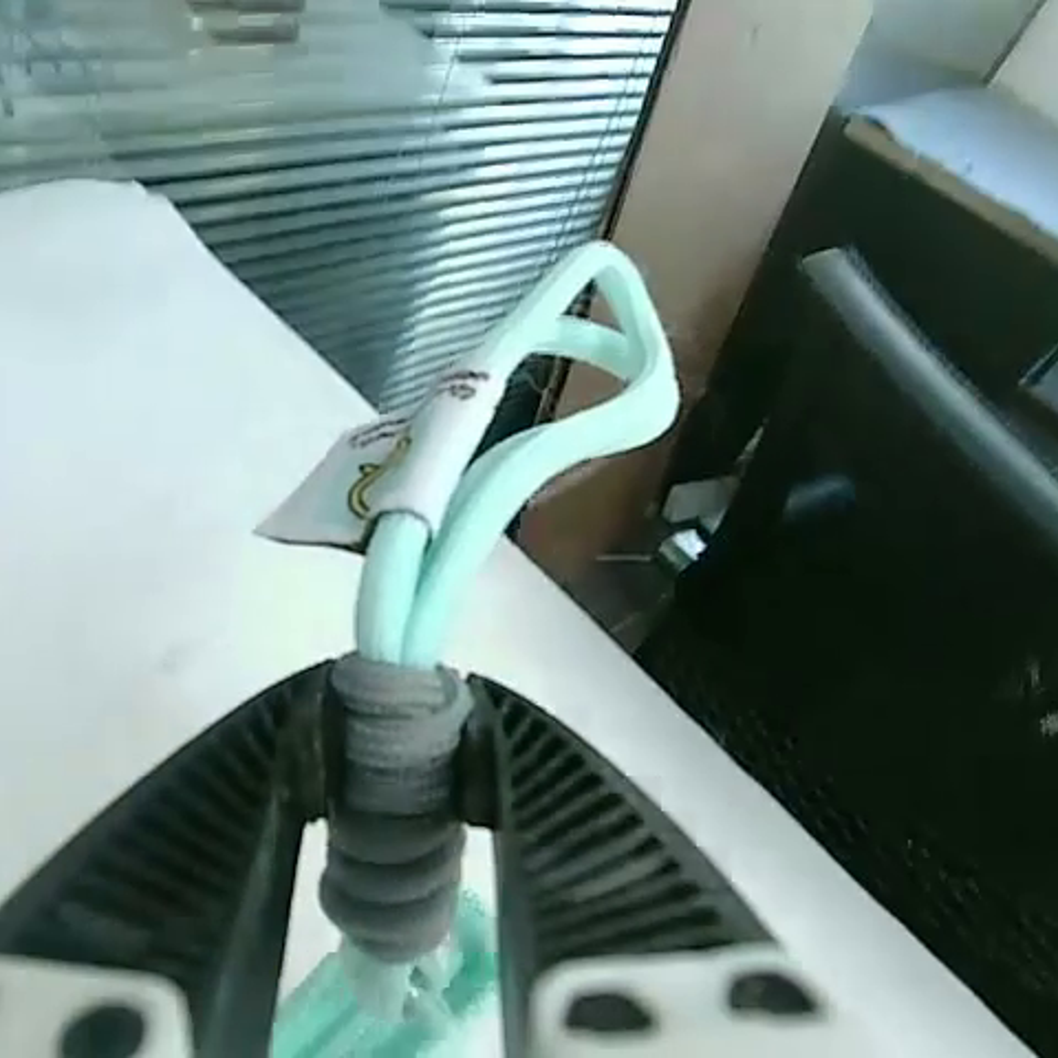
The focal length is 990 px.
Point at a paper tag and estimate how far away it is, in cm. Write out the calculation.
Location: (402, 461)
Edge pixels: (333, 545), (487, 373)
Apparent size = sqrt((487 - 333)^2 + (545 - 373)^2) = 231 px
Physical size: about 3.2 cm
Distance = focal length * physical size / apparent size = 990 * 3.2 / 231 = 13.7 cm
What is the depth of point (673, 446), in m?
1.504
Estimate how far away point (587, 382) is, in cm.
116.8
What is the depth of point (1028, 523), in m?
0.416
